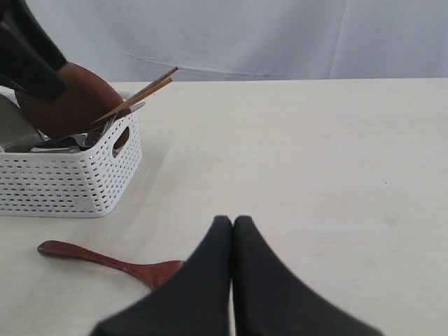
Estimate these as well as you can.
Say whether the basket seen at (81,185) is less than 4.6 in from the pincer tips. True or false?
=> false
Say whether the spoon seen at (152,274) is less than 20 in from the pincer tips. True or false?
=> true
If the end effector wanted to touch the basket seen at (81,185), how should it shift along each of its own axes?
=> 5.7 in to the left, 3.2 in down, 8.8 in forward
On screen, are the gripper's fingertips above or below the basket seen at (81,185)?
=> below
